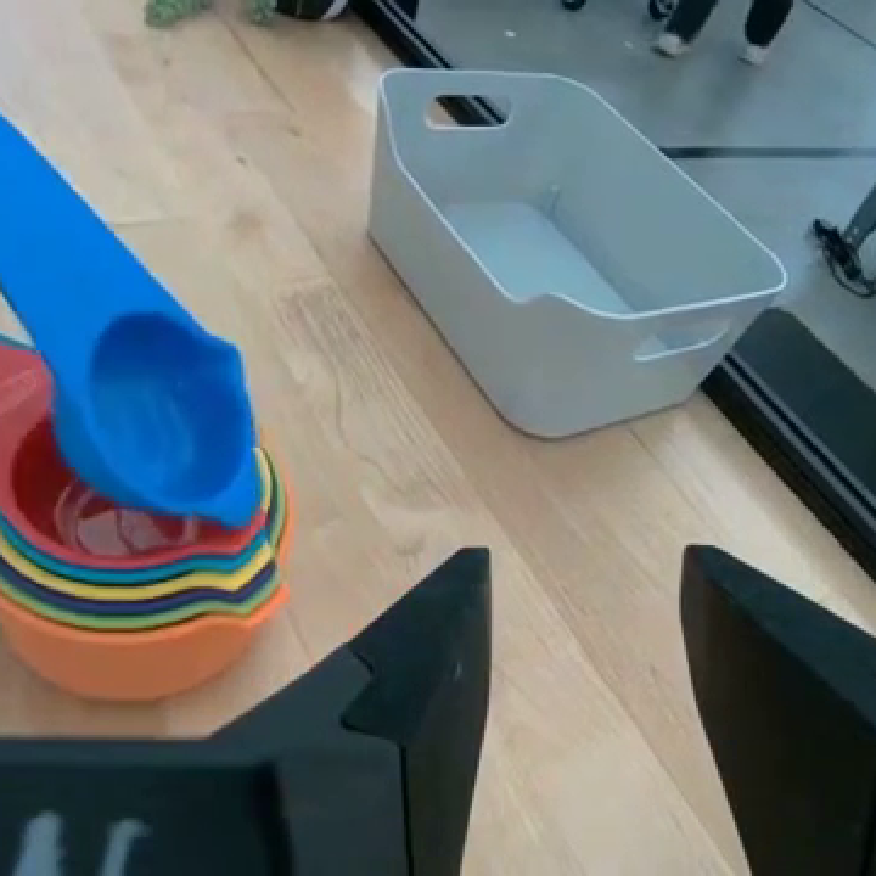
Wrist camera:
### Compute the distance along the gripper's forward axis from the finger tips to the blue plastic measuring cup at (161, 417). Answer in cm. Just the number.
9.3

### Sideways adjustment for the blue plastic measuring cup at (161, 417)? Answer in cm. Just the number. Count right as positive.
-9.8

